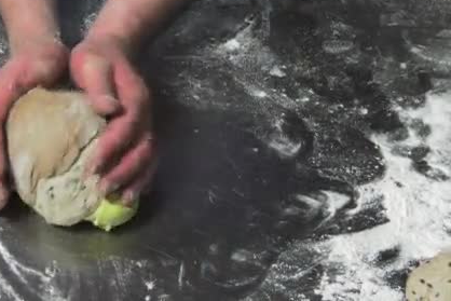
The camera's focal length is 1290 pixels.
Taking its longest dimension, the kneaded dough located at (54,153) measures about 0.15 m.
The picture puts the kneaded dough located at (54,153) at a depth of 1.36 m.
